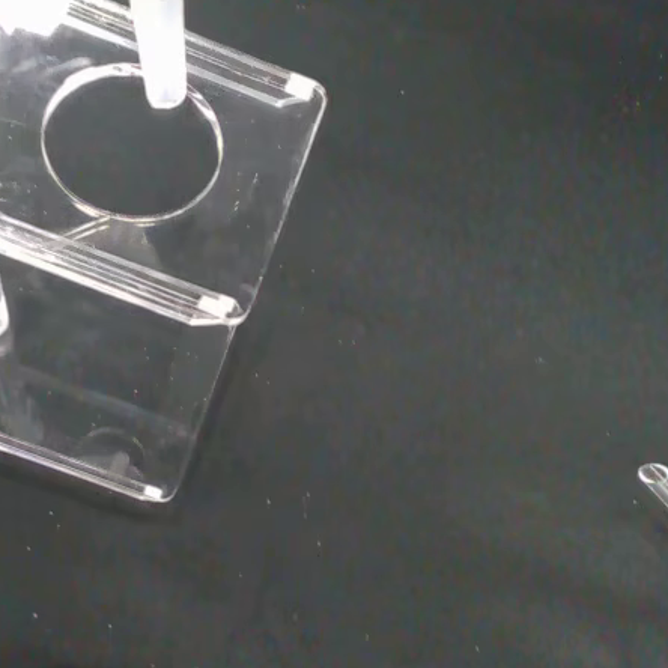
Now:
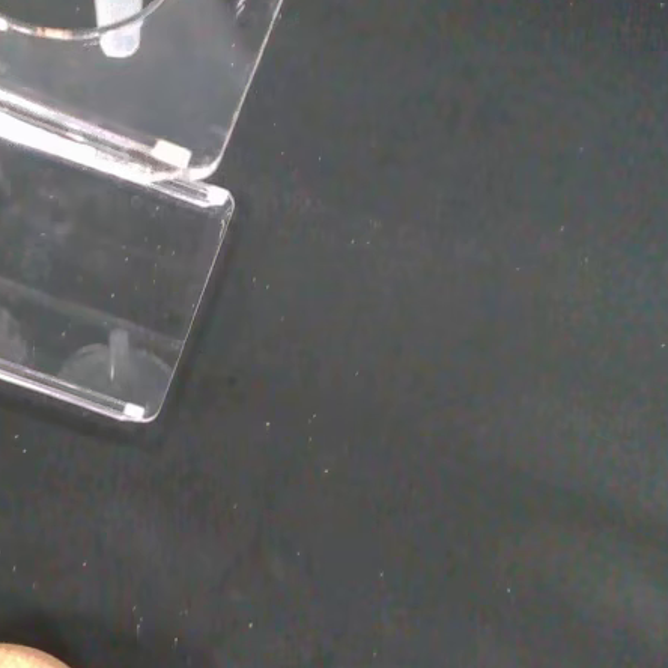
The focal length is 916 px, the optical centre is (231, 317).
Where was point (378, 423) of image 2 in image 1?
[363, 502]
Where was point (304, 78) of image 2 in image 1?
[298, 201]
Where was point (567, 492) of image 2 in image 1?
[527, 564]
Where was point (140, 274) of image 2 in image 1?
[158, 371]
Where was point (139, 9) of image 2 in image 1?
[187, 201]
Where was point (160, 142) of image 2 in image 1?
[204, 297]
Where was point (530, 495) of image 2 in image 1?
[495, 566]
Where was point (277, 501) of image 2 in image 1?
[277, 571]
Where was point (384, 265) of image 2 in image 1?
[367, 363]
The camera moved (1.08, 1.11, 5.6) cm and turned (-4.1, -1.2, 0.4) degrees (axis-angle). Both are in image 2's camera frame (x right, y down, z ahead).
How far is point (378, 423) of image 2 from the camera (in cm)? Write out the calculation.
In image 1: (363, 502)
Lens distortion: small
Without the rotation = (363, 502) rotated by (4.1, 1.2, -0.4) degrees = (382, 434)
Parallax in y = 434 - 423 = 11 px
Pixels from centre = 434 - 317 = 117 px
Depth = (focal length × move down - pixels from centre × move ahead) / parallax = (916 × 1.11 - 117 × 5.6) / 11 = (1016.76 - 655.2) / 11 = 361.56 / 11 = 32.9 cm
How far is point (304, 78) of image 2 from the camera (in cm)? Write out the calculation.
In image 1: (298, 201)
Lens distortion: small
Without the rotation = (298, 201) rotated by (4.1, 1.2, -0.4) degrees = (317, 133)
Parallax in y = 133 - 78 = 55 px
Pixels from centre = 133 - 317 = -184 px
Depth = (focal length × move down - pixels from centre × move ahead) / parallax = (916 × 1.11 - (-184) × 5.6) / 55 = (1016.76 - (-1030.4)) / 55 = 2047.16 / 55 = 37.2 cm
